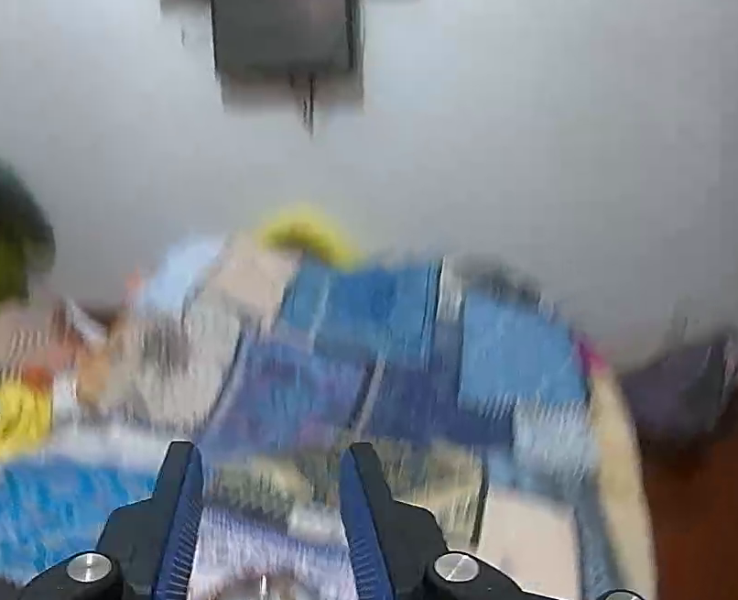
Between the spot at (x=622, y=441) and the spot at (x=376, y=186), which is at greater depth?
spot at (x=376, y=186)
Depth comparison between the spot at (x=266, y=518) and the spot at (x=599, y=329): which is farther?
spot at (x=599, y=329)
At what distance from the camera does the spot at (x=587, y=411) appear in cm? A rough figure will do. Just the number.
77
